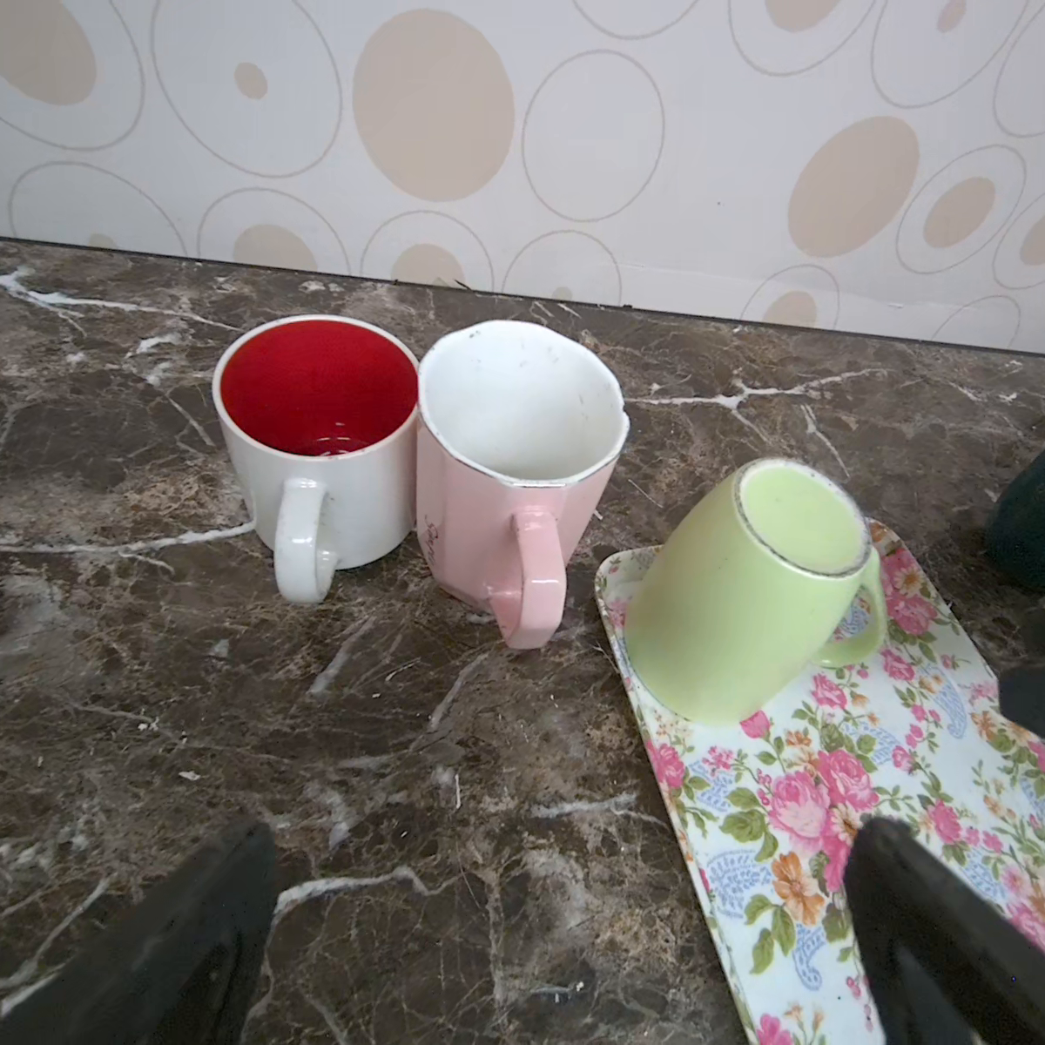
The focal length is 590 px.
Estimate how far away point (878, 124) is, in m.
0.44
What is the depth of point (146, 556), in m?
0.27
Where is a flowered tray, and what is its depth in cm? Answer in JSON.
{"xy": [884, 738], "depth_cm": 30.0}
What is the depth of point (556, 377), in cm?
25.6
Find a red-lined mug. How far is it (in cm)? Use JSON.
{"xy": [315, 379], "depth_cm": 28.6}
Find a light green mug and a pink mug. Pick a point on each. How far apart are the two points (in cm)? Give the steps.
Light green mug: at (768, 560), depth ≈ 21.5 cm
Pink mug: at (518, 397), depth ≈ 26.4 cm
Offset across the image ≈ 11.6 cm
Depth offset = 26.4 - 21.5 = 4.9 cm
Straight-line distance = √(offset across the image² + depth offset²) = √(11.6² + 4.9²) = 12.6 cm
